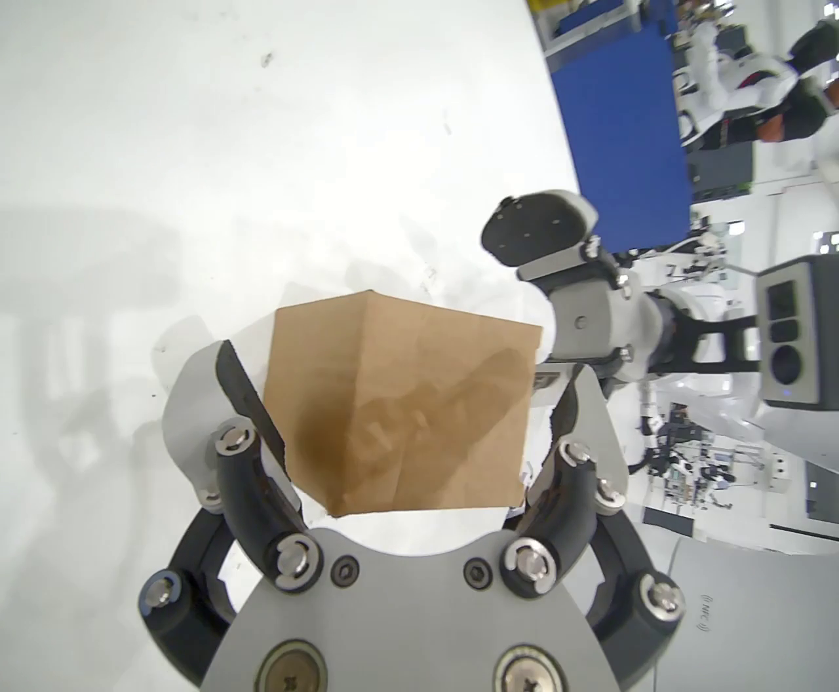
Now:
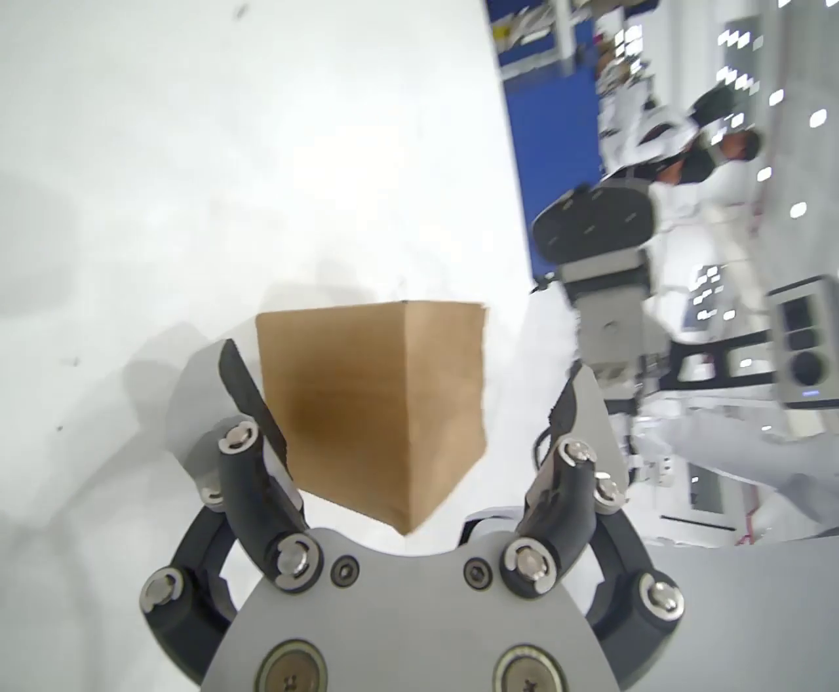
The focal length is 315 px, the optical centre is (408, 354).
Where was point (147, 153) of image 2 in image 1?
[201, 192]
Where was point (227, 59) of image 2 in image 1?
[257, 104]
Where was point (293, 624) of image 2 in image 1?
on the gripper
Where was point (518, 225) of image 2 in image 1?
hidden
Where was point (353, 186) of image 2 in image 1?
[377, 191]
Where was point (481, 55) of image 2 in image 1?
[518, 34]
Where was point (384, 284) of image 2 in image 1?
[412, 277]
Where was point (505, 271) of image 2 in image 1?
hidden
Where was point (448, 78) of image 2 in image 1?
[477, 67]
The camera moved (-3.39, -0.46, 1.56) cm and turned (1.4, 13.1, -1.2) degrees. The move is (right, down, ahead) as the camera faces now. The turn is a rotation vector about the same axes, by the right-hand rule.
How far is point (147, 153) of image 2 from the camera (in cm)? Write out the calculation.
Match in image 1: (201, 192)
Lens distortion: too large to triangulate
Depth by eye: about 10.4 cm
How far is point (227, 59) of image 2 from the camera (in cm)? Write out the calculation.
Match in image 1: (257, 104)
Lens distortion: too large to triangulate
Depth by eye: about 12.5 cm
